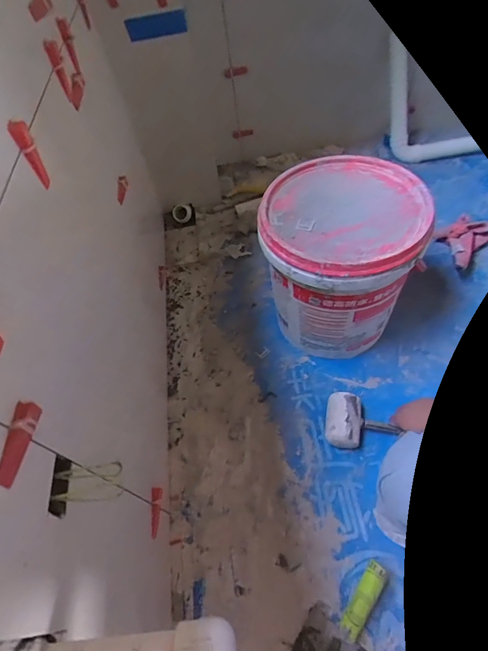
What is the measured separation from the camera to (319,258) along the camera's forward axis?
628 mm

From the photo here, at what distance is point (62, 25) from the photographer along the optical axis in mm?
608

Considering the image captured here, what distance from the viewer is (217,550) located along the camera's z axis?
69.1cm

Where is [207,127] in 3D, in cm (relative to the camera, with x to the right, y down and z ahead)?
(-12.0, -64.6, 121.7)

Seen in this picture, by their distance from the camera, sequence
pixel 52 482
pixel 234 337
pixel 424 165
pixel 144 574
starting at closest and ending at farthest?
pixel 52 482
pixel 144 574
pixel 234 337
pixel 424 165

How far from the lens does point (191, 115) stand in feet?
3.835

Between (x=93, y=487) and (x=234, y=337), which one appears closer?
(x=93, y=487)

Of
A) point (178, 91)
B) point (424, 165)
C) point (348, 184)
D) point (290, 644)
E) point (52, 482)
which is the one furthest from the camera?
point (424, 165)

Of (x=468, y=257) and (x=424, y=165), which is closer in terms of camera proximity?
(x=468, y=257)

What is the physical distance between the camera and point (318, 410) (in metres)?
0.819

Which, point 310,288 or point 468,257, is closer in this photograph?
point 310,288

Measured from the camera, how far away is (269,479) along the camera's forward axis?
2.444ft

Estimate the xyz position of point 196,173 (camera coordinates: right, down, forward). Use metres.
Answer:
(-0.177, -0.567, 1.387)

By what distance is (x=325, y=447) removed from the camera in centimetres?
77.0

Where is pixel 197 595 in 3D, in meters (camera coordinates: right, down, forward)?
(-0.082, 0.472, 0.652)

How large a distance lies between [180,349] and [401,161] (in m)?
0.982

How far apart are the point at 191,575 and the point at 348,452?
1.219 feet

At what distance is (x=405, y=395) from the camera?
32.47 inches

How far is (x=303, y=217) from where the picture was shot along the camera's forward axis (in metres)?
0.706

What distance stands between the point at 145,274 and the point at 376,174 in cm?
68.3

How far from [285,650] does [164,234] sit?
1.059m

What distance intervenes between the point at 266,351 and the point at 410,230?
41.9 centimetres

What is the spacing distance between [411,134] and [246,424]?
1170 mm
